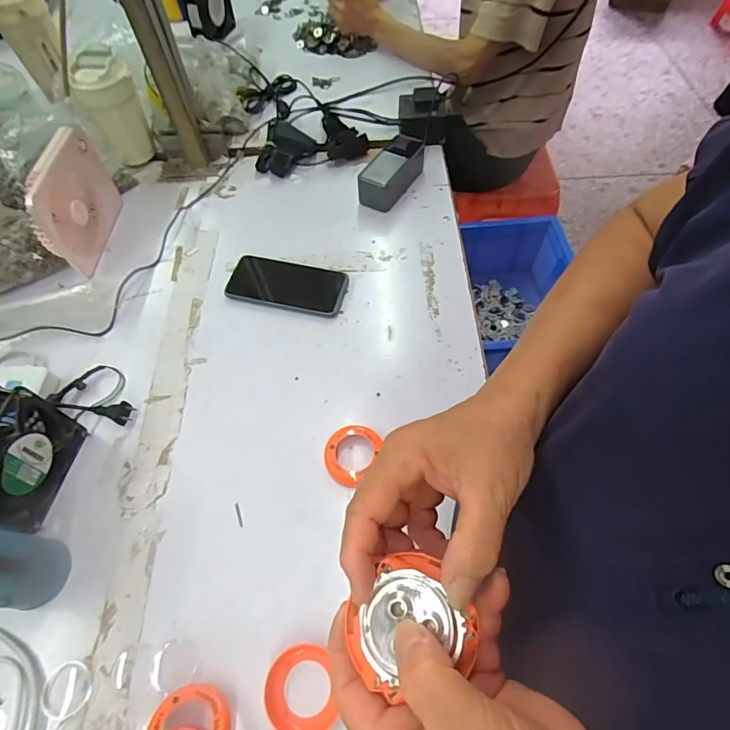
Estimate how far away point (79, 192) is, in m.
0.626
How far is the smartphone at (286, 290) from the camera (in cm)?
62.4
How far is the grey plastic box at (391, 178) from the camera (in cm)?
70.7
